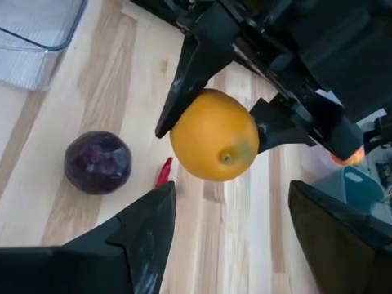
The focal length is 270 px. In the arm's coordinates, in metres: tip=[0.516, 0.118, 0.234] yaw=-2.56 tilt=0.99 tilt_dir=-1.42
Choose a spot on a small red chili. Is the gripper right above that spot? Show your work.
Small red chili: at (164, 170)
Where the gripper would land: (101, 253)
Gap right in the image ≈ 0.057 m
Gap up in the image ≈ 0.103 m
Image right, in the arm's axes = (cos(yaw), sin(yaw)) = (cos(-2.56), sin(-2.56)) = (-0.836, -0.549)
Image up, in the arm's axes = (-sin(yaw), cos(yaw)) = (0.549, -0.836)
Move = gap right × image right + gap up × image up = 0.057 × (-0.836, -0.549) + 0.103 × (0.549, -0.836) = (0.009, -0.117) m
Target = tip + move = (0.516, 0.118) + (0.009, -0.117) = (0.525, 0.001) m
Length of the move = √(0.009² + (-0.117)²) = 0.117 m
Lined up (within 0.02 m)? 0.117 ≥ 0.02, so no
